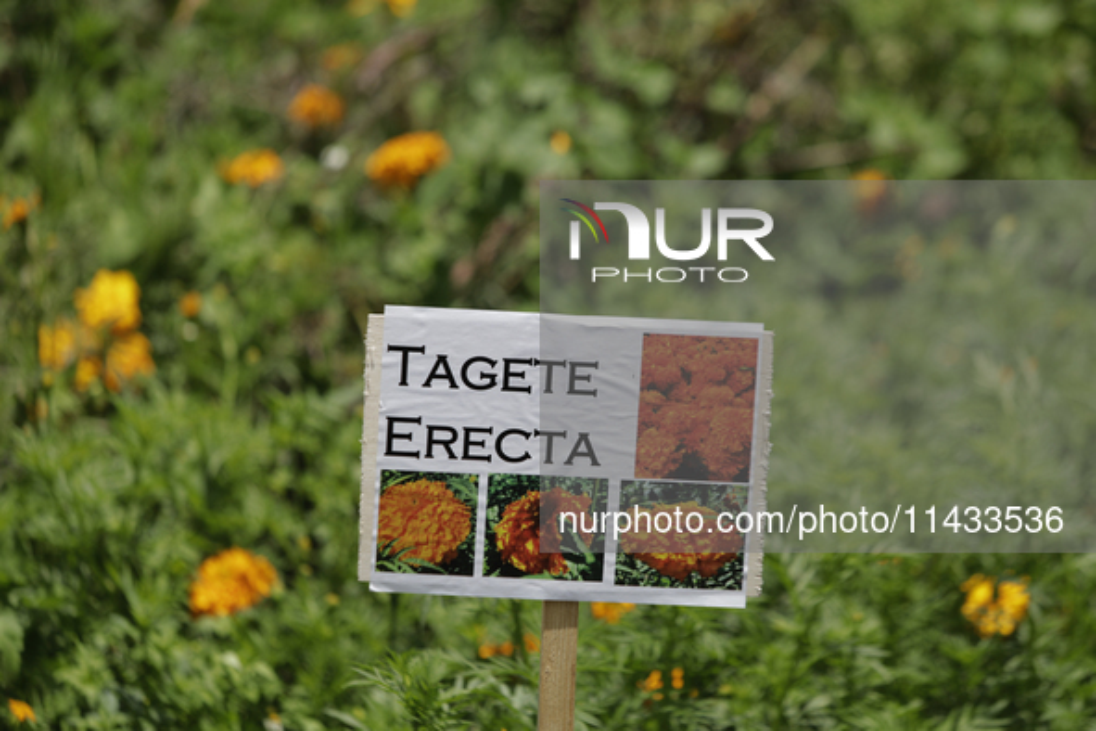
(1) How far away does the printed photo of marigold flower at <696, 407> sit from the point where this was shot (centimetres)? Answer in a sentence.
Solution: From where the picture was taken, the printed photo of marigold flower at <696, 407> is about 81.5cm away.
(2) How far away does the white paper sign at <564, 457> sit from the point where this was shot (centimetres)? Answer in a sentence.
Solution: From where the picture was taken, the white paper sign at <564, 457> is about 81.7cm away.
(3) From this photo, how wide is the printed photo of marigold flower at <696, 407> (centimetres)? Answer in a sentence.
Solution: In reality, the printed photo of marigold flower at <696, 407> is 8.3cm wide.
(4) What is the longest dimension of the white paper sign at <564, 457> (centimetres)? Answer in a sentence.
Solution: End to end, the white paper sign at <564, 457> spans about 29.8cm.
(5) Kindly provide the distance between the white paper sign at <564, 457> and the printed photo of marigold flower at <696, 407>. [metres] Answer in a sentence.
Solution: The Euclidean distance from the white paper sign at <564, 457> to the printed photo of marigold flower at <696, 407> measures 0.105m.
